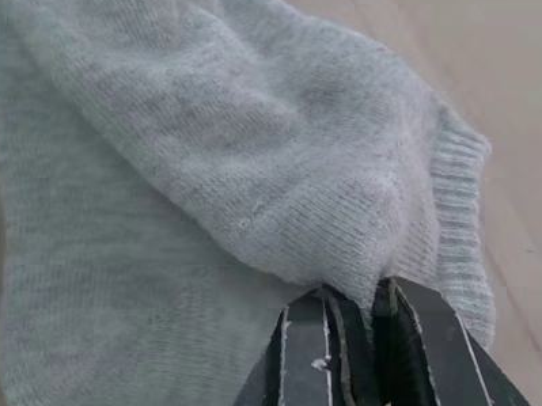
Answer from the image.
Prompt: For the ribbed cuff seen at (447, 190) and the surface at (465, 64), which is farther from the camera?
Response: The surface at (465, 64)

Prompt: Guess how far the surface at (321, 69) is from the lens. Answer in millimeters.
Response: 130 mm

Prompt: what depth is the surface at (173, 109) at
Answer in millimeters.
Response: 121 mm

